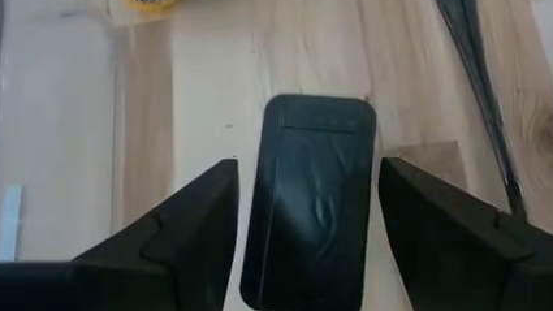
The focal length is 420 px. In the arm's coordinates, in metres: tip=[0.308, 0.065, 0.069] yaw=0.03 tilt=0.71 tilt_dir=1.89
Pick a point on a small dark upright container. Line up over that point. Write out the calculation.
Small dark upright container: pixel (307, 204)
Where the gripper would land: (316, 178)
Gap right in the image ≈ -0.002 m
Gap up in the image ≈ -0.007 m
Image right, in the arm's axes = (cos(yaw), sin(yaw)) = (cos(0.03), sin(0.03)) = (1.000, 0.030)
Image up, in the arm's axes = (-sin(yaw), cos(yaw)) = (-0.030, 1.000)
Move = gap right × image right + gap up × image up = -0.002 × (1.000, 0.030) + (-0.007) × (-0.030, 1.000) = (-0.002, -0.007) m
New position = tip + move = (0.308, 0.065) + (-0.002, -0.007) = (0.306, 0.058) m
Length of the move = √((-0.002)² + (-0.007)²) = 0.007 m
Lined up already (within 0.02 m)? 0.007 < 0.02, so yes
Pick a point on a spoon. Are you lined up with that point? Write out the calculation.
Spoon: pixel (470, 61)
Where the gripper would land: (316, 178)
Gap right in the image ≈ 0.059 m
Gap up in the image ≈ 0.061 m
Image right, in the arm's axes = (cos(yaw), sin(yaw)) = (cos(0.03), sin(0.03)) = (1.000, 0.030)
Image up, in the arm's axes = (-sin(yaw), cos(yaw)) = (-0.030, 1.000)
Move = gap right × image right + gap up × image up = 0.059 × (1.000, 0.030) + 0.061 × (-0.030, 1.000) = (0.057, 0.063) m
New position = tip + move = (0.308, 0.065) + (0.057, 0.063) = (0.365, 0.128) m
Length of the move = √(0.057² + 0.063²) = 0.085 m
Lined up (within 0.02 m)? 0.085 ≥ 0.02, so no
